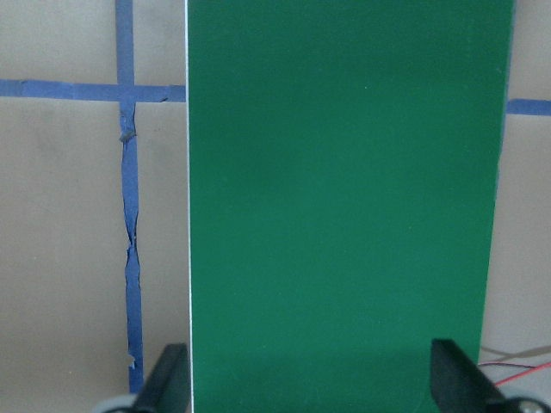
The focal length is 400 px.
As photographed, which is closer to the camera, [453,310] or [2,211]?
[453,310]

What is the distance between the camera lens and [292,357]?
20.5cm

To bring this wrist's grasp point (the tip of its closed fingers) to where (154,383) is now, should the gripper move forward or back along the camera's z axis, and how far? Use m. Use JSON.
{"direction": "back", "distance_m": 0.043}

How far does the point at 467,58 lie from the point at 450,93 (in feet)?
0.056

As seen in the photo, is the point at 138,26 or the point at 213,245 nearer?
the point at 213,245

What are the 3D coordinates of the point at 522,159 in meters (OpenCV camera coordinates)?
(0.164, -0.032, 0.268)

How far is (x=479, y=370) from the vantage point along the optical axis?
121mm

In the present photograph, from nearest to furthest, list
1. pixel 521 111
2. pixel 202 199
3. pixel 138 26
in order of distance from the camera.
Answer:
1. pixel 202 199
2. pixel 138 26
3. pixel 521 111

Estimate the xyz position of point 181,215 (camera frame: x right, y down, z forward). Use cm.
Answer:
(-6.3, 0.6, 26.2)

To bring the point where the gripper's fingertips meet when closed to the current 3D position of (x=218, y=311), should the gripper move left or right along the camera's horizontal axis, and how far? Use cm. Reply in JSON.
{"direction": "left", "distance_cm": 4.1}

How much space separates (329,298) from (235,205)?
67mm

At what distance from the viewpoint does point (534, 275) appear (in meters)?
0.282

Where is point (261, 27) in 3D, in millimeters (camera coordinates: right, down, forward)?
(-7, -80, 178)

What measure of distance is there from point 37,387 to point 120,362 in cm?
6.0

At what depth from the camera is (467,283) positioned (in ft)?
0.663

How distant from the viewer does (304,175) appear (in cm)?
19.0

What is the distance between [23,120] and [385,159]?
21.8cm

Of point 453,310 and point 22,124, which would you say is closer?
point 453,310

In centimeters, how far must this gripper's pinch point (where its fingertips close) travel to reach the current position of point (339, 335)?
5.0

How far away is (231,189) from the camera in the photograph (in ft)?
0.619

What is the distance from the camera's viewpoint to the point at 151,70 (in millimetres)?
247

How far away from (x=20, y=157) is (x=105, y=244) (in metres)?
0.075

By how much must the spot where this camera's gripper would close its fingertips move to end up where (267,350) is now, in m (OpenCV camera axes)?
(-0.017, 0.016, 0.044)

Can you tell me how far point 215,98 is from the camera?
182mm

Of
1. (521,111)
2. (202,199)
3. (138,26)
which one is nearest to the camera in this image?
(202,199)

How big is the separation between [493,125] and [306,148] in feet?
0.296

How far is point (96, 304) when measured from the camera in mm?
268
